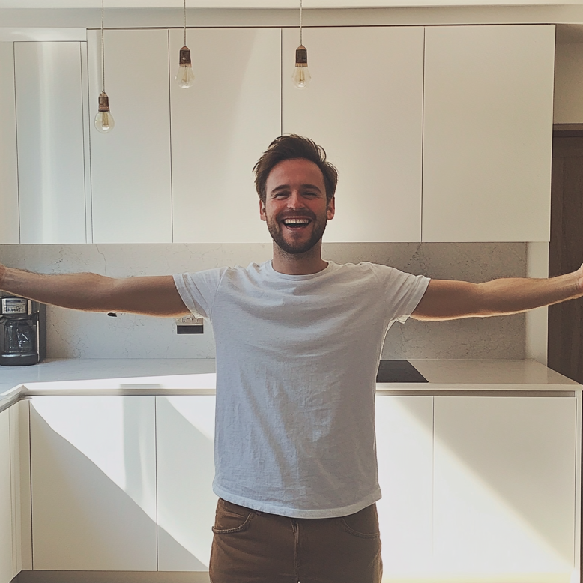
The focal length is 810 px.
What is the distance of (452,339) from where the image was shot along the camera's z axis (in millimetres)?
4109

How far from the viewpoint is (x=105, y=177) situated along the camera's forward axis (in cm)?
375

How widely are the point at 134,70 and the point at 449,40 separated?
1.43 m

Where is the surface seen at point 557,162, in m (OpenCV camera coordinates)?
(1.45, -0.71, 4.43)

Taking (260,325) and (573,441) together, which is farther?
(573,441)

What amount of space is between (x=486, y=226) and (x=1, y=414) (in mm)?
2238

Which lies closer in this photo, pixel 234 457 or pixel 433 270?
pixel 234 457

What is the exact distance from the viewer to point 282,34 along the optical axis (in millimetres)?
3666

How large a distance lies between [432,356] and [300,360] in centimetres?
246

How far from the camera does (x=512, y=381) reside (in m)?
3.48

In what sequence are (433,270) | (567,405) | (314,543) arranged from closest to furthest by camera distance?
(314,543) < (567,405) < (433,270)

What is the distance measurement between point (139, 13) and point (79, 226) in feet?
3.34

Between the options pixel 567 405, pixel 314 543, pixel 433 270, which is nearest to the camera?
pixel 314 543

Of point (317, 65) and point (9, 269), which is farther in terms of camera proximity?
point (317, 65)

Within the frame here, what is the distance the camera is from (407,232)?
3.70 meters

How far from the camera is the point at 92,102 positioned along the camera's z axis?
12.3 ft

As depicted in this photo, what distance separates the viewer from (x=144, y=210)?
12.3 feet

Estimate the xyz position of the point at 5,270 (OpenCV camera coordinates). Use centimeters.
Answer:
(-68, -5, 193)

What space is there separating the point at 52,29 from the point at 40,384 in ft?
5.30

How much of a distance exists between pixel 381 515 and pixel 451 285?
1.81 m

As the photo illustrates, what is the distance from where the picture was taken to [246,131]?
12.1 ft

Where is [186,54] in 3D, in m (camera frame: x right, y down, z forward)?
(-0.38, -0.86, 2.94)

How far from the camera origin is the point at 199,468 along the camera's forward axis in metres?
3.44
